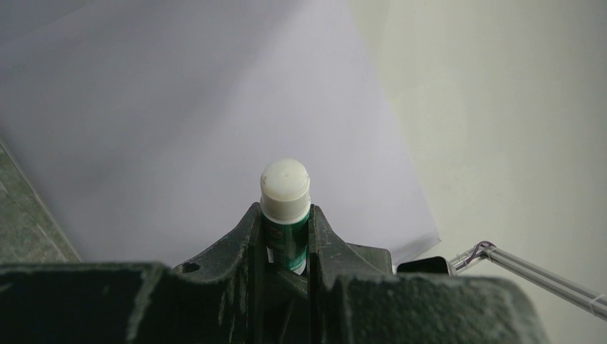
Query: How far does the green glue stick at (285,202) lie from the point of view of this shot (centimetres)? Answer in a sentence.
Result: Along the camera's viewing axis, the green glue stick at (285,202) is 11 centimetres out.
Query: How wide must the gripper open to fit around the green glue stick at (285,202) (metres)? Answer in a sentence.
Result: Edge to edge, the green glue stick at (285,202) spans 0.02 metres.
